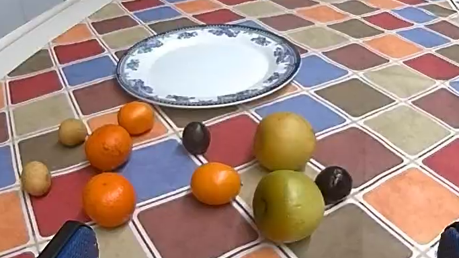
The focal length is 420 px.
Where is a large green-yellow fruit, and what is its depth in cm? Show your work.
Pixel: (282, 136)
Endpoints: (254, 142), (315, 139)
Size in pixels = √((315 - 254)² + (142 - 139)²) = 61 px
Physical size ≈ 4.8 cm
Depth = focal length · physical size / size in pixels = 420 · 4.8 / 61 = 33.0 cm
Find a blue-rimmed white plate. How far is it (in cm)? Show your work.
Pixel: (193, 66)
Endpoints: (117, 71), (299, 62)
Size in pixels = √((299 - 117)² + (71 - 62)²) = 182 px
Physical size ≈ 21.4 cm
Depth = focal length · physical size / size in pixels = 420 · 21.4 / 182 = 49.4 cm
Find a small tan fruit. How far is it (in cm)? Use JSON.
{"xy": [35, 179], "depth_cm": 29.1}
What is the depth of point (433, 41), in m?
0.595
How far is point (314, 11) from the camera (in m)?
0.687
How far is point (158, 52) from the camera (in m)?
0.524
